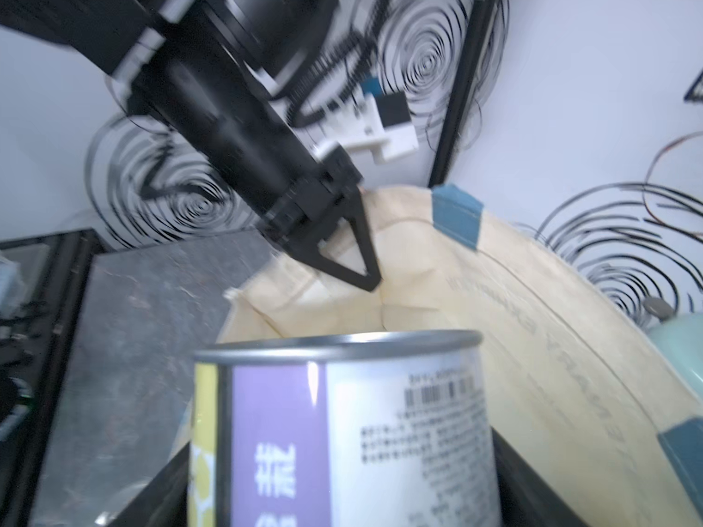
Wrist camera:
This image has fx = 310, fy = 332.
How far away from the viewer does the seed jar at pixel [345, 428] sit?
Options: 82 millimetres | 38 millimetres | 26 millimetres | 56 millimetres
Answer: 56 millimetres
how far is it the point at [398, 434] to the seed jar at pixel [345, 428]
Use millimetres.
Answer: 10 millimetres
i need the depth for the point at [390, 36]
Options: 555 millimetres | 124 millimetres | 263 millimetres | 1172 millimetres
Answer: 555 millimetres
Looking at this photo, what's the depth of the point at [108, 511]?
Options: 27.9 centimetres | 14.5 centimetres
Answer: 27.9 centimetres
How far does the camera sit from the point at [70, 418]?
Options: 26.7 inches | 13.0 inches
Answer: 13.0 inches
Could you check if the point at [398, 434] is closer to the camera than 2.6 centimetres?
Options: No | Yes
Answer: No
